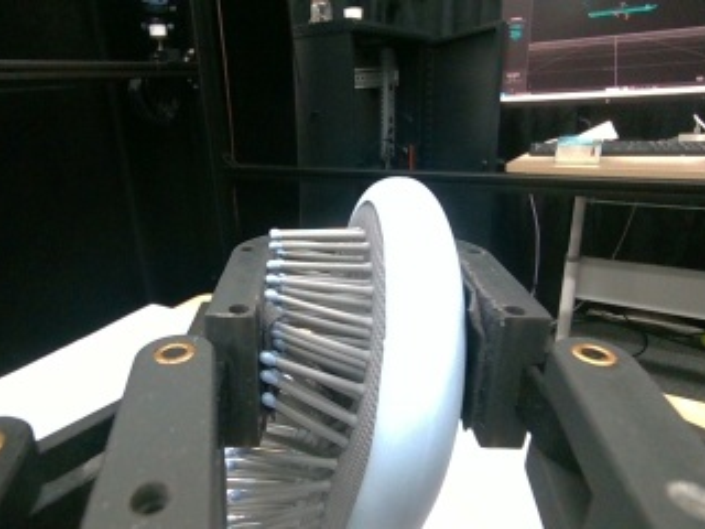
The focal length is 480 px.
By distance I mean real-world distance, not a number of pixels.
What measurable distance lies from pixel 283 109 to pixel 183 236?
53.6 centimetres

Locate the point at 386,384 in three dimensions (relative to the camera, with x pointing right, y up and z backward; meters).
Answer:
(0.005, -0.019, -0.075)

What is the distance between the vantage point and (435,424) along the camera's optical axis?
2.96 inches

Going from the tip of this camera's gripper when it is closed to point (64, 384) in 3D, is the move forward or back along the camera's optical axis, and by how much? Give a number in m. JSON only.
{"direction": "forward", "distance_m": 0.368}

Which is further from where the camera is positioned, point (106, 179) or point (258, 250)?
point (106, 179)

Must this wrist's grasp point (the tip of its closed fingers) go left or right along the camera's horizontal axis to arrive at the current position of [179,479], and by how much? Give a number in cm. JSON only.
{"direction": "left", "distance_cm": 1.8}

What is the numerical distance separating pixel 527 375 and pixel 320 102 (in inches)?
64.33

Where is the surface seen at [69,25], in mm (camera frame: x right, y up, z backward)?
(-712, 603, -1148)

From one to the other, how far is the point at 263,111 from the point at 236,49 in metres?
0.195

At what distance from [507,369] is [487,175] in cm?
108.9

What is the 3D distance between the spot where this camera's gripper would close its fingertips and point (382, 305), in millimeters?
31

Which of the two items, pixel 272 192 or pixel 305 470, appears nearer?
pixel 305 470

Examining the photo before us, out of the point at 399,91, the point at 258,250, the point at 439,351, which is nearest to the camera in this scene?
the point at 439,351

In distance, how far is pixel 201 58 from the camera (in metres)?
1.384

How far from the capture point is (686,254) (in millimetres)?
1588

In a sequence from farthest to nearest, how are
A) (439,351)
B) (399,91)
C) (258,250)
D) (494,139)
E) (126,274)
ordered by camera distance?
(399,91) > (494,139) > (126,274) > (258,250) > (439,351)

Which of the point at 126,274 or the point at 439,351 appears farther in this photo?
the point at 126,274

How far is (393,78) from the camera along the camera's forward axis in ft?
6.496

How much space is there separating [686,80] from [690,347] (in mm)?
989

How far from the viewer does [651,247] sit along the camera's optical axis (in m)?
1.628

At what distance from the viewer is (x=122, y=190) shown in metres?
1.354

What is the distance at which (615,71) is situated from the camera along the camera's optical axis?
137.3cm

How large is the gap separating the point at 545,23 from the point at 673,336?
124.6cm

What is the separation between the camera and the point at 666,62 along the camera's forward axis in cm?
132.4

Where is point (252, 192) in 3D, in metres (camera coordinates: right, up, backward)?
(-0.331, 0.236, -1.560)

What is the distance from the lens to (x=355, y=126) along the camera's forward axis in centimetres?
163.7

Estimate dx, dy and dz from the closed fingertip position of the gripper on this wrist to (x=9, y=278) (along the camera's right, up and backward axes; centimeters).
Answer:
(-84.1, -2.9, -99.8)
